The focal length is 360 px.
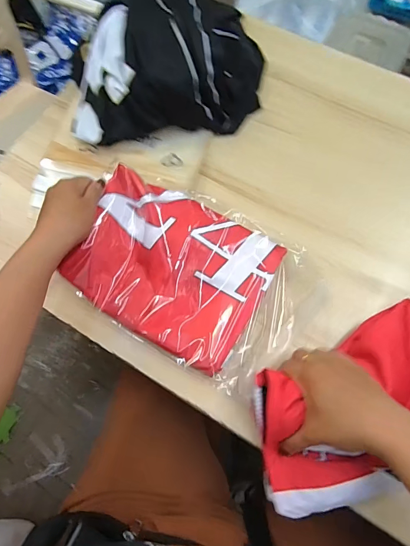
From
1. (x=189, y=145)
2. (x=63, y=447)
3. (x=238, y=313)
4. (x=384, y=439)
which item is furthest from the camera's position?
(x=63, y=447)

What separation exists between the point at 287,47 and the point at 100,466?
704mm

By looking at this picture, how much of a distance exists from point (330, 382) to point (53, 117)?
552 mm

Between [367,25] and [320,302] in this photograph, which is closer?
[320,302]

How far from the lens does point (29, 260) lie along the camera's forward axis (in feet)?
1.16

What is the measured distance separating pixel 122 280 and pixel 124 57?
299 mm

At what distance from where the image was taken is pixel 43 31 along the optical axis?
1470 mm

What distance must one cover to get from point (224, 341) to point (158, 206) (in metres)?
0.20

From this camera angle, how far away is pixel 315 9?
144.9cm

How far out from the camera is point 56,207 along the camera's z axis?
39.6cm

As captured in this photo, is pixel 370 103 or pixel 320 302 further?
pixel 370 103

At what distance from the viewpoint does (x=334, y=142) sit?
54.8cm

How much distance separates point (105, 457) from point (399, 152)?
1.899ft

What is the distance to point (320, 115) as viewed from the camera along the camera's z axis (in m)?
0.57

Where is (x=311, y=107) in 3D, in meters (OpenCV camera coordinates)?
(0.161, -0.253, 0.577)

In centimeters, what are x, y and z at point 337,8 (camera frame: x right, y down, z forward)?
(48.8, -98.2, 143.5)

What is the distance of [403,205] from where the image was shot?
50.2 cm

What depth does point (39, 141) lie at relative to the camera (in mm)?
556

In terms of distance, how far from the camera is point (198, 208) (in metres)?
0.46

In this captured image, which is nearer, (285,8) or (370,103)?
(370,103)

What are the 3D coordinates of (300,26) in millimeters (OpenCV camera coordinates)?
(356, -926, 1440)

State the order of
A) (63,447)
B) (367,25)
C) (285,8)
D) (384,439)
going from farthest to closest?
(285,8) → (367,25) → (63,447) → (384,439)

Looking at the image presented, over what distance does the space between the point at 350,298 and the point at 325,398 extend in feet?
0.58
